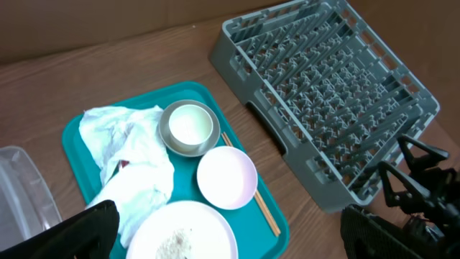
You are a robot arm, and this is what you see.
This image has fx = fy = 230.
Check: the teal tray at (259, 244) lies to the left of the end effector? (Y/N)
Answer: N
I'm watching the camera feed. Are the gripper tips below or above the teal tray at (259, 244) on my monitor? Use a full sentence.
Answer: In the shot, the gripper tips are above the teal tray at (259, 244).
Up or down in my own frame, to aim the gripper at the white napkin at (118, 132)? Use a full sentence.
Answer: In the tool frame, pointing straight at the white napkin at (118, 132) requires the gripper to move down.
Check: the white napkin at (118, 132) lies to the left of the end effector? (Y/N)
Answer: Y
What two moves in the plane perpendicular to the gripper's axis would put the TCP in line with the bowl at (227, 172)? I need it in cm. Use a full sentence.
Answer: To line the gripper up with the bowl at (227, 172) in its own frame, it should move 0.6 cm to the left and 20.4 cm down.
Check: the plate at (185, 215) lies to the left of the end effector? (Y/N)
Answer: Y
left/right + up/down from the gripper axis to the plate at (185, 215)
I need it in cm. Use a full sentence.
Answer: The alignment correction needed for the plate at (185, 215) in the gripper frame is 8.2 cm to the left and 25.4 cm down.
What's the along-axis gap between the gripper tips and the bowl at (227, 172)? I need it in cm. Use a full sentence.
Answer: Moving straight along its axis, the tool tip reaches the level of the bowl at (227, 172) after 30.5 cm.
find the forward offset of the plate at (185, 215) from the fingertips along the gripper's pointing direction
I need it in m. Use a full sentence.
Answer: Moving straight along its axis, the tool tip reaches the level of the plate at (185, 215) after 0.242 m.
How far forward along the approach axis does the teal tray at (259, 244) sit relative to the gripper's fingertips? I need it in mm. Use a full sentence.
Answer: Along the tool axis, the teal tray at (259, 244) sits beyond the tool tip by 240 mm.
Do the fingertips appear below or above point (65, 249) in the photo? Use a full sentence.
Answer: In the photo, the fingertips are above point (65, 249).
